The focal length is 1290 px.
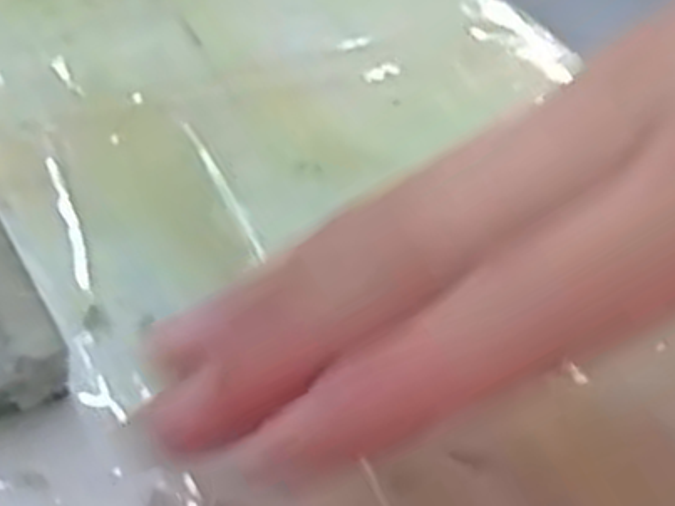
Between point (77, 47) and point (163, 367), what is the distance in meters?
0.153

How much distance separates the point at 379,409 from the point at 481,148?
4.9 centimetres

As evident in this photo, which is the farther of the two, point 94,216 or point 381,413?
point 94,216

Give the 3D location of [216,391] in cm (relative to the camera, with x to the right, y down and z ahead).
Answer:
(-1.8, 2.0, 19.1)

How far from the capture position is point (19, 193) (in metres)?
0.277

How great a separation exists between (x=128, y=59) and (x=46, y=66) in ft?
0.071

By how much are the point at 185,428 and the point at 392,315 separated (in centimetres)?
3.4

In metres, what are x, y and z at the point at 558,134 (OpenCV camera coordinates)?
(0.033, -0.017, 0.200)

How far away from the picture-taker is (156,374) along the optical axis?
0.646 feet

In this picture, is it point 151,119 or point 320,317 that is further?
point 151,119

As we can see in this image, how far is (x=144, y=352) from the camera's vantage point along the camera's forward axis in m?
0.199

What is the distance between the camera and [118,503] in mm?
205

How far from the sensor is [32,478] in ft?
0.687

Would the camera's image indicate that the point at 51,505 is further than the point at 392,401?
Yes

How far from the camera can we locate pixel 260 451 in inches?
7.19

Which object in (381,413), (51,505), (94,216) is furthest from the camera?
(94,216)

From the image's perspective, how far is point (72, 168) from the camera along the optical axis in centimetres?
28.7

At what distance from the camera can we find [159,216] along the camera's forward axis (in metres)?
0.276

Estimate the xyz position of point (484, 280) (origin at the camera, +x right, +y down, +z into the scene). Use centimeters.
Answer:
(2.1, 0.4, 18.7)

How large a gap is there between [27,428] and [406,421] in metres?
0.074

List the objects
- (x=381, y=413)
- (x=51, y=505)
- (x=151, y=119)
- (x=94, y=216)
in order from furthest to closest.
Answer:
1. (x=151, y=119)
2. (x=94, y=216)
3. (x=51, y=505)
4. (x=381, y=413)

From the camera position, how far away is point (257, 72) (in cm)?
33.0

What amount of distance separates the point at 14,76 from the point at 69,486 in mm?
138
